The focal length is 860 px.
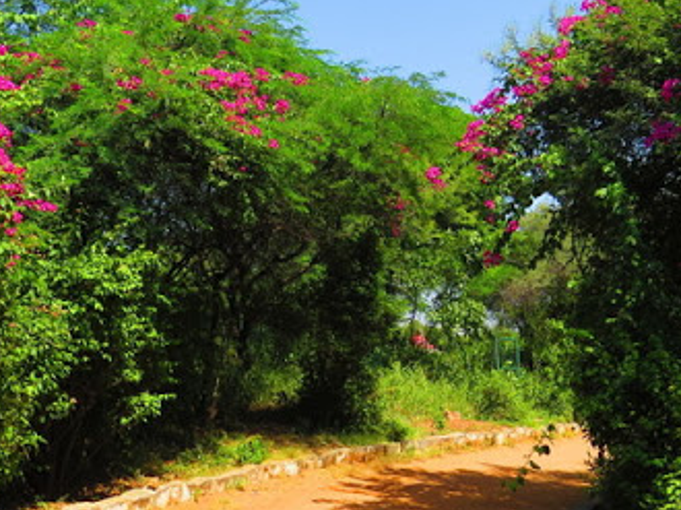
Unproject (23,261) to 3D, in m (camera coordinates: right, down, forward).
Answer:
(-2.35, 0.05, 6.32)

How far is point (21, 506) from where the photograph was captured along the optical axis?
7.81m

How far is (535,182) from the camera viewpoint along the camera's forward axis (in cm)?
815

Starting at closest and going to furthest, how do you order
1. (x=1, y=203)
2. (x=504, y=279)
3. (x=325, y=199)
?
(x=1, y=203) → (x=325, y=199) → (x=504, y=279)

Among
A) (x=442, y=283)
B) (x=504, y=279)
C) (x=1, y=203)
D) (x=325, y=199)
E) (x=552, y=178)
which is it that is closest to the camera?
(x=1, y=203)

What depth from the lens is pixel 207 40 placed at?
11161mm

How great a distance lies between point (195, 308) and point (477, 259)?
4.32m

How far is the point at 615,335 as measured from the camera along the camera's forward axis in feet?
17.8

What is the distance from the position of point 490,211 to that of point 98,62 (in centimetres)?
463

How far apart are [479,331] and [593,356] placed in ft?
53.6

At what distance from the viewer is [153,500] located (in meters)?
8.70

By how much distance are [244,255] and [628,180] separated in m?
6.30

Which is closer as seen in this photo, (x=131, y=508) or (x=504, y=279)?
(x=131, y=508)

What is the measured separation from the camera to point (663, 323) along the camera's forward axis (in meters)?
5.76

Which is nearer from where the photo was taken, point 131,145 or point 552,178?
point 552,178

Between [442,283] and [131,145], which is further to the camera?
[442,283]

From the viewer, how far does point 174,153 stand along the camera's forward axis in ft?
32.6

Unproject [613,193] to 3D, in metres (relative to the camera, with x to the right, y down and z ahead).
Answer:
(1.95, -0.44, 6.21)

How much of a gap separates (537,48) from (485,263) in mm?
2482

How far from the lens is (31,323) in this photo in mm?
6513

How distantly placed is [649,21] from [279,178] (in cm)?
454

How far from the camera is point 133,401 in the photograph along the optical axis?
8.55 metres

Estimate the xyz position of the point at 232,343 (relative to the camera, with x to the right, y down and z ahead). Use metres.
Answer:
(-1.68, 1.37, 13.24)
